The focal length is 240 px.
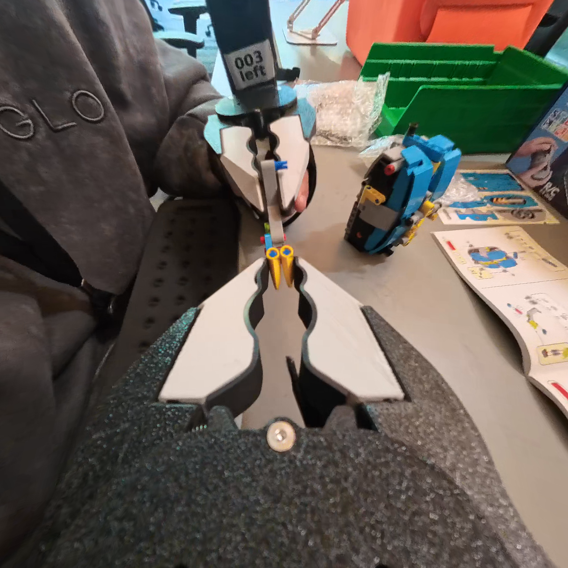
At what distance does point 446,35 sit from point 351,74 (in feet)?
0.771

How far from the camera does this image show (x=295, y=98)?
0.202 meters

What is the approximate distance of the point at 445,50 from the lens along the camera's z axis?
0.451 m

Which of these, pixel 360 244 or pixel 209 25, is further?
pixel 209 25

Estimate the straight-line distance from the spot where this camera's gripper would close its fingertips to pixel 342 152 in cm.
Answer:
35.6

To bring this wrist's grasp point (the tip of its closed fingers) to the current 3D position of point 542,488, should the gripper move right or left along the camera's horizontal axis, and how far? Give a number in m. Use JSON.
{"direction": "right", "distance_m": 0.187}

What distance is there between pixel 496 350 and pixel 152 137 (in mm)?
442

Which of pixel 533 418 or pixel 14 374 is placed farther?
pixel 533 418

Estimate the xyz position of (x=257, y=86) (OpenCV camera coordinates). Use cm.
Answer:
(-2.5, -18.5, 22.3)

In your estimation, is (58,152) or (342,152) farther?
(342,152)

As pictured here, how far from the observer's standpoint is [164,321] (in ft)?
0.692

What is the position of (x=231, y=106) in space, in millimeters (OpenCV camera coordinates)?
(-46, -156, 208)

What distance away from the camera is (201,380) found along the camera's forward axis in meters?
0.067

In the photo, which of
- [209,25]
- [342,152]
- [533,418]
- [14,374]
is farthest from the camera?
[209,25]

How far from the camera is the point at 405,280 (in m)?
0.271

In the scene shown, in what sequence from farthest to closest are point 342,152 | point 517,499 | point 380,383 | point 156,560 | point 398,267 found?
point 342,152
point 398,267
point 517,499
point 380,383
point 156,560

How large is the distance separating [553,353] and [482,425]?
99mm

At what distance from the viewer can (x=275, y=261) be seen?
0.133 metres

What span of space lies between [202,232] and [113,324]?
12.8cm

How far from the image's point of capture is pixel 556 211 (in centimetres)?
34.8

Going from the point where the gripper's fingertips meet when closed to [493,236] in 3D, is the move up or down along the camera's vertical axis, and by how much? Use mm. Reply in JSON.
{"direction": "up", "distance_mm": 46}

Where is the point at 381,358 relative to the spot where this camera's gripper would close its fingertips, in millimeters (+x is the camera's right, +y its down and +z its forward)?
(31, 38, -79)

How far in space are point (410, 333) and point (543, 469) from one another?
0.127 metres

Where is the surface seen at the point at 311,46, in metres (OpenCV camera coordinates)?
(0.090, -0.763, 0.764)

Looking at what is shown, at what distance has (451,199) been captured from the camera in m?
0.322

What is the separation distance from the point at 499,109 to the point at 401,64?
21.0 cm

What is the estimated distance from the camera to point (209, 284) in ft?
0.768
